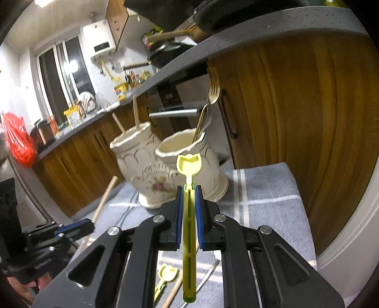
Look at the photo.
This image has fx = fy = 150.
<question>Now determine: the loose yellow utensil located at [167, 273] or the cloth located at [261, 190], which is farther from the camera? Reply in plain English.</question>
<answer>The cloth is further.</answer>
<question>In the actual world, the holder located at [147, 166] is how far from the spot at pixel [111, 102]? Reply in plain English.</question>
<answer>I'd say 169.8 centimetres.</answer>
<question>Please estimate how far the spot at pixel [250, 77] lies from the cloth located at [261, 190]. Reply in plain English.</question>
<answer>Estimated: 24.1 centimetres.</answer>
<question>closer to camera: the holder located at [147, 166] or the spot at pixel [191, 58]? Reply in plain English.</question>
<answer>The holder located at [147, 166] is closer to the camera.</answer>
